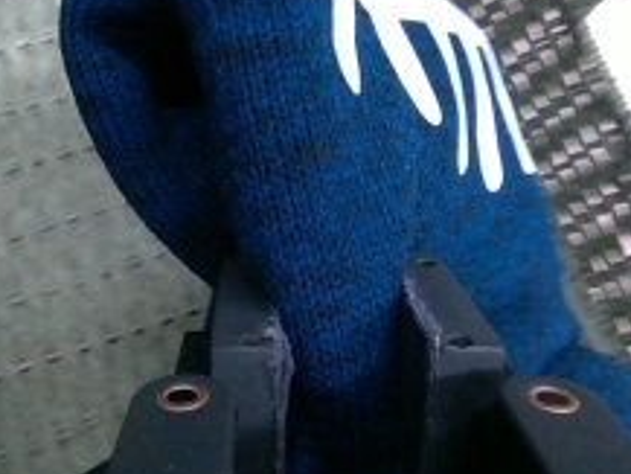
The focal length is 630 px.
Operator: Could you estimate how much farther the spot at pixel 27,42 is from the camera than the spot at pixel 350,111 in cm? Answer in JSON.
Robot: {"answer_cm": 16.4}
Operator: What is the distance between the camera and the spot at pixel 161,367 in cm? Answer in JSON.
Robot: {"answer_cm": 22.9}
Operator: How far is the spot at pixel 300,260 from me, looking through this camera in cm? Answer in JSON.
Robot: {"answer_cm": 8.5}
